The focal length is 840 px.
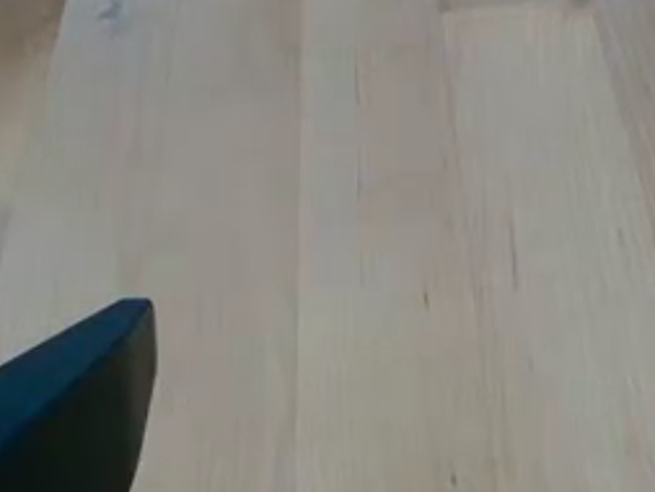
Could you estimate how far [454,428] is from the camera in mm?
200

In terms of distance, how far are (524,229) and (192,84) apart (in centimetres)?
12.0

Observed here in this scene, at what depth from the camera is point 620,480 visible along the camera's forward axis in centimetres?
18.7

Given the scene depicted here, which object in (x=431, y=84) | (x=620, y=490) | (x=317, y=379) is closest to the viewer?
(x=620, y=490)

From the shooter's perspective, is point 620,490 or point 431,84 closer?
point 620,490

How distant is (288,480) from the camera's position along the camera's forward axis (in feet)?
0.658

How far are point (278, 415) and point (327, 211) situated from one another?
0.060 meters

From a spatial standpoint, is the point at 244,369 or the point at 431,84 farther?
the point at 431,84

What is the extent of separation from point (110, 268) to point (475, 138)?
0.112 meters

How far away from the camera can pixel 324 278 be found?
0.227m

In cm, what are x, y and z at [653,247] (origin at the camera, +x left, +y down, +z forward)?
(-8.3, 0.0, 21.4)

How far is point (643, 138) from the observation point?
0.231 m

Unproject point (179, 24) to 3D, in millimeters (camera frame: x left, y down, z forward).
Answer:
(52, -79, 292)

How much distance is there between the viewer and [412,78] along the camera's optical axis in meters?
0.258

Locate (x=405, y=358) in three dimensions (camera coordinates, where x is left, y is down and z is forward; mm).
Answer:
(-19, 28, 211)

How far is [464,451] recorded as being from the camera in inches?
7.75

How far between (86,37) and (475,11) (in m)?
0.138

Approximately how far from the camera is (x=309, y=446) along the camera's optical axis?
0.669 feet

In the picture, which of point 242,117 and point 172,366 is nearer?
point 172,366

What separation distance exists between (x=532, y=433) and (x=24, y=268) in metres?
0.151

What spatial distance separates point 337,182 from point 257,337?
0.170 feet

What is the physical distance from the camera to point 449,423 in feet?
0.658

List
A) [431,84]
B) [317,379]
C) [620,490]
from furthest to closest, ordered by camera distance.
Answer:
[431,84], [317,379], [620,490]
